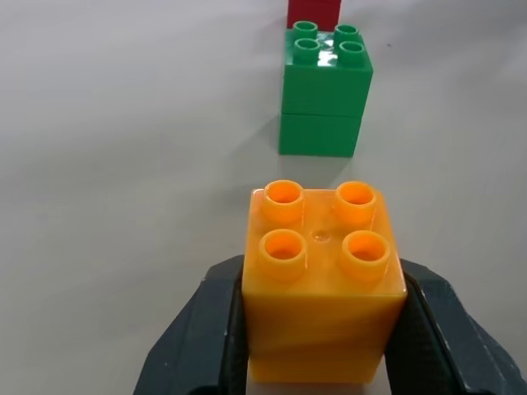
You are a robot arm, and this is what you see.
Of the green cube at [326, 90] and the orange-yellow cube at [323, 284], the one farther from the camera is the green cube.
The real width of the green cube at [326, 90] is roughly 1.2 inches.
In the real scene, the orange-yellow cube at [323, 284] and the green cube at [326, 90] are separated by 3.8 inches, point to point.
